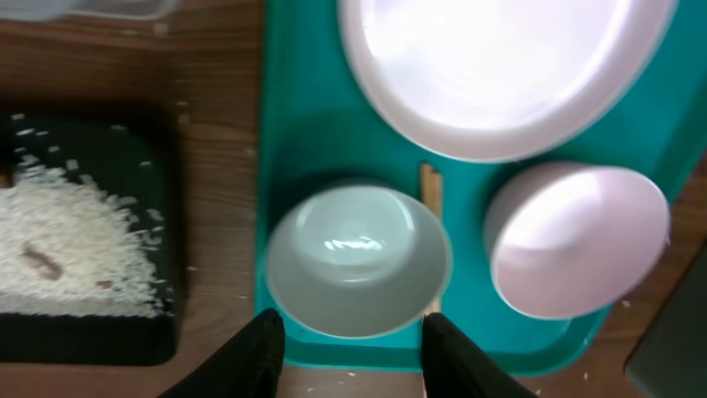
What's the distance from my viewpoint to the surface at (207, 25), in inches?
About 8 inches
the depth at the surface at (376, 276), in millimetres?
About 284 millimetres
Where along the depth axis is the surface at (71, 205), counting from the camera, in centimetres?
About 25 centimetres
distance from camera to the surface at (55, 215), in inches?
About 10 inches
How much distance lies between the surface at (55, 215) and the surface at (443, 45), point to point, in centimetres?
About 29 centimetres
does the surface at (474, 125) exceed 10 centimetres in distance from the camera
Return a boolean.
True
